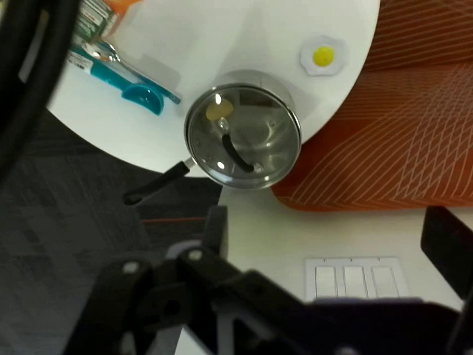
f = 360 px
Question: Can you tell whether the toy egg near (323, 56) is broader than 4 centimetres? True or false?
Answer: True

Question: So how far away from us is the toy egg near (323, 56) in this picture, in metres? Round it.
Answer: 0.49 metres

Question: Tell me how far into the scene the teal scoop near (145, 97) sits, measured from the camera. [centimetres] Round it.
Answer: 54 centimetres

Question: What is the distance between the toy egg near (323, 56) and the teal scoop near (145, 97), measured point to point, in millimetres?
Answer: 267 millimetres

